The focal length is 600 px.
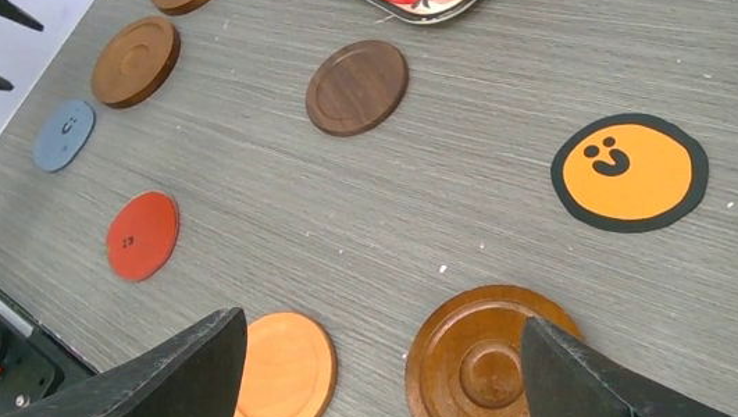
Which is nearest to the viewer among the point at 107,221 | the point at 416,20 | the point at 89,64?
the point at 416,20

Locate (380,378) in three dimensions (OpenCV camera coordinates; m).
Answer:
(0.007, 0.109, 0.378)

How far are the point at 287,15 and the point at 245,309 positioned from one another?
0.288m

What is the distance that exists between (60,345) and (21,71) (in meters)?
0.438

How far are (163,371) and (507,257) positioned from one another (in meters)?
0.303

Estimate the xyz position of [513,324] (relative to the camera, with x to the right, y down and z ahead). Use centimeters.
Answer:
(8.6, 6.9, 34.8)

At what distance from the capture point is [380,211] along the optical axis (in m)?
0.436

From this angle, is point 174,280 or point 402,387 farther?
point 174,280

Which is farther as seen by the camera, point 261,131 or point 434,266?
point 261,131

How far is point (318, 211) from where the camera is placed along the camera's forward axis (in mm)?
461

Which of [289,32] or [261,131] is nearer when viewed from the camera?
[261,131]

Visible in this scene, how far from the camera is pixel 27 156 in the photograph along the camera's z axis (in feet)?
2.194

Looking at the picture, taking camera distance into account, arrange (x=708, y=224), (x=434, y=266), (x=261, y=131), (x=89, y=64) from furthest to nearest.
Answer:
(x=89, y=64), (x=261, y=131), (x=434, y=266), (x=708, y=224)

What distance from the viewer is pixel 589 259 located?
1.167ft

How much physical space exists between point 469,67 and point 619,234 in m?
0.178

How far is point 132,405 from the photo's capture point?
87mm

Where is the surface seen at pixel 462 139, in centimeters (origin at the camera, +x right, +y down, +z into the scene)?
(6.7, -4.9, 43.5)

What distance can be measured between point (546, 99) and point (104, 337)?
39.7cm

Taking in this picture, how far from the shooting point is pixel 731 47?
1.241 feet

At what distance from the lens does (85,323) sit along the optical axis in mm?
517

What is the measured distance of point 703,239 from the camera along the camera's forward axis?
0.333 meters

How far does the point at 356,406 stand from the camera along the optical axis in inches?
14.81

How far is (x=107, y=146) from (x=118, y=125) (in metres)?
0.024
